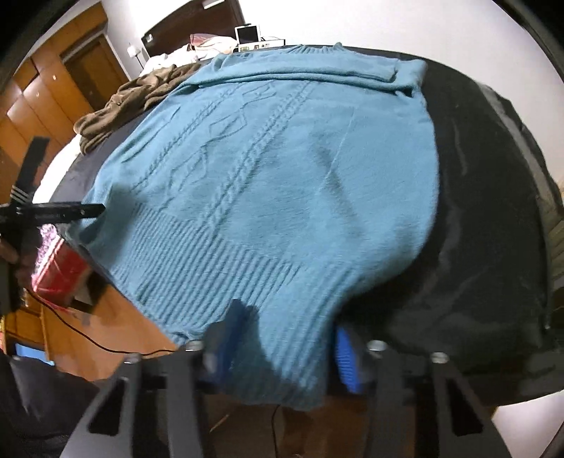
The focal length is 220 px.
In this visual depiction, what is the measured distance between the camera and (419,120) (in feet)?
0.610

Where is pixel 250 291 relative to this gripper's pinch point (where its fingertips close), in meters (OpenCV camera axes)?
(-0.024, -0.007, 0.010)

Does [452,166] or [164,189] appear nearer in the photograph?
[452,166]

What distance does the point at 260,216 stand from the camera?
6.29 inches

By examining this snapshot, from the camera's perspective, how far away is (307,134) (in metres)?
0.192

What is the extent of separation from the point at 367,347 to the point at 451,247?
111 mm

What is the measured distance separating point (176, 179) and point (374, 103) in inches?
9.72

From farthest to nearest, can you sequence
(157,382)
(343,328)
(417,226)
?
(417,226)
(343,328)
(157,382)

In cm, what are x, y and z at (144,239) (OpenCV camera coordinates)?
(-13.4, -0.7, 17.4)

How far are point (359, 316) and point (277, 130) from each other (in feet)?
0.617

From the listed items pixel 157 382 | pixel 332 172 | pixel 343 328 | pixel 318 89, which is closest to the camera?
pixel 157 382

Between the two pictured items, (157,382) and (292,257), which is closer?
(157,382)

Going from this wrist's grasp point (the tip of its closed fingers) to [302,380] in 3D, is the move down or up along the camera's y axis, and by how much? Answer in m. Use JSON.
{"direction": "down", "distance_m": 0.027}

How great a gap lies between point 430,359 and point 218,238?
0.154 metres

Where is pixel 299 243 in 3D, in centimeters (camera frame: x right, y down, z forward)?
(1.0, -0.2, 14.8)

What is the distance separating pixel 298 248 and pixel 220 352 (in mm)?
88

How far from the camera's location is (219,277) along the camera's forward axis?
0.480 ft

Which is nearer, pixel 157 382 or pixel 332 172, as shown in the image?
pixel 157 382

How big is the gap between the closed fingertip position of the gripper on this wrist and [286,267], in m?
0.026

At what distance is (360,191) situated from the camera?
0.156 metres

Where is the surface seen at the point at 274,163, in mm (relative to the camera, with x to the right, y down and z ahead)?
(-10, -73, 179)

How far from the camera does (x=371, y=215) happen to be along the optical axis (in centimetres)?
14.3

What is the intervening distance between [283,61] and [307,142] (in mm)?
277

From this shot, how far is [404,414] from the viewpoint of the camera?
41mm

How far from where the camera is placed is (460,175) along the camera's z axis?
0.487 feet

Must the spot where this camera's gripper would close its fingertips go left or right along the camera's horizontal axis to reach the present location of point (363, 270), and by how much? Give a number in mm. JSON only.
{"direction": "right", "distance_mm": 40}

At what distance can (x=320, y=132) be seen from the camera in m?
0.191
